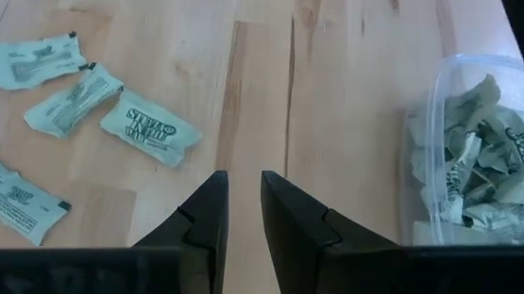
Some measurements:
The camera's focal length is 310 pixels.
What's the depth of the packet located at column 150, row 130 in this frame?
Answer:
0.190 meters
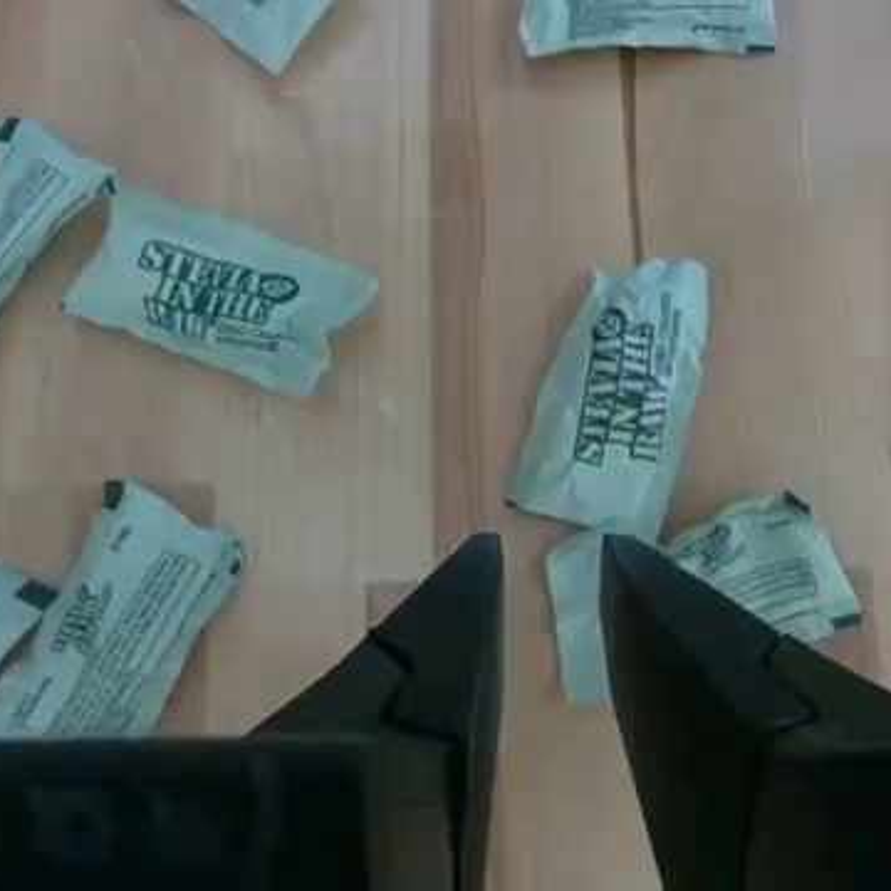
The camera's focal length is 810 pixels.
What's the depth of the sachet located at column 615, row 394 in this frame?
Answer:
0.160 meters
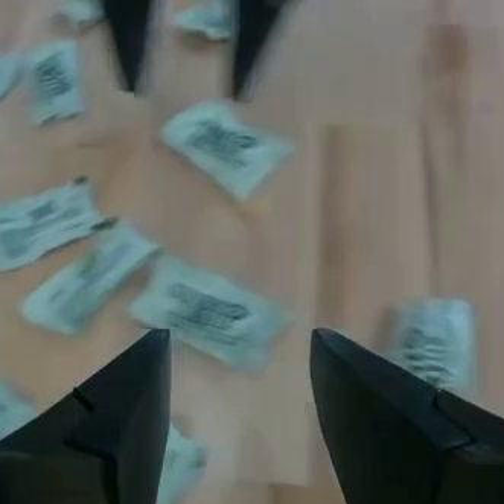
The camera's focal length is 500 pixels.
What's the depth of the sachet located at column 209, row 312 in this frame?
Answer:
0.194 meters
